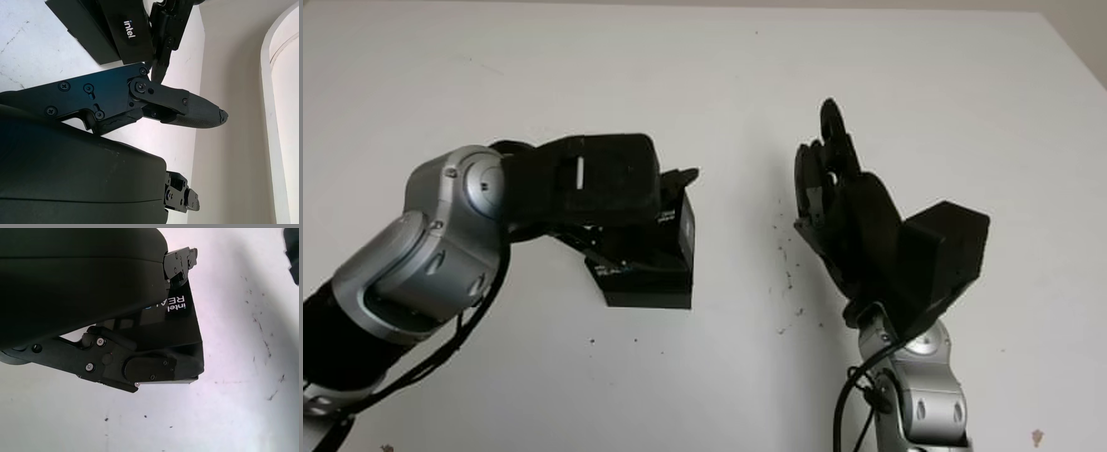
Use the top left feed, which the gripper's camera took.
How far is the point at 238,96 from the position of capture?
770 millimetres

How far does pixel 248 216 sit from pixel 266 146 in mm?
226

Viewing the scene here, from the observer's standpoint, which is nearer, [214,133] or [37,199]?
[37,199]

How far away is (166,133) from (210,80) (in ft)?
1.590

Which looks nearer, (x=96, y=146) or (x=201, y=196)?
(x=96, y=146)

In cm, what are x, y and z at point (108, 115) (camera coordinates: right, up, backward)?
(-2.0, -0.2, -8.0)

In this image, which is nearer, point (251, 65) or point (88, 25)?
point (88, 25)

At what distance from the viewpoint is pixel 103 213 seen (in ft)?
0.211

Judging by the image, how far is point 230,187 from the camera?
623 millimetres

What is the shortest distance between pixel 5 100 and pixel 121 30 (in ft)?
0.498

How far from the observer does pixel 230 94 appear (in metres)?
0.782

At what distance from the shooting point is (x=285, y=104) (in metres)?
0.708

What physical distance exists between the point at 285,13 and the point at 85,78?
0.961m

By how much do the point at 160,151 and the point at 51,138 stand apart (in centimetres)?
38.6

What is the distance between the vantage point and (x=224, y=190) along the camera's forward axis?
2.044 ft

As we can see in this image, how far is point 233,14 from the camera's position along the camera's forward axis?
37.23 inches

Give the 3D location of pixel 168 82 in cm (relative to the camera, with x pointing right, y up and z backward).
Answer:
(3.8, 7.9, -48.5)

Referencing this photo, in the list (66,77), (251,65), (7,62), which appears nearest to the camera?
(7,62)

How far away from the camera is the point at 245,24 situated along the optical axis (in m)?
0.907

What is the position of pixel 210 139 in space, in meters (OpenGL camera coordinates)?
(0.223, -0.107, -0.716)

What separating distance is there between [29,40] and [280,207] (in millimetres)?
629

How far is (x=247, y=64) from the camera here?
823 mm

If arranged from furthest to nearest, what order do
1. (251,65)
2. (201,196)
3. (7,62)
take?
(251,65), (201,196), (7,62)
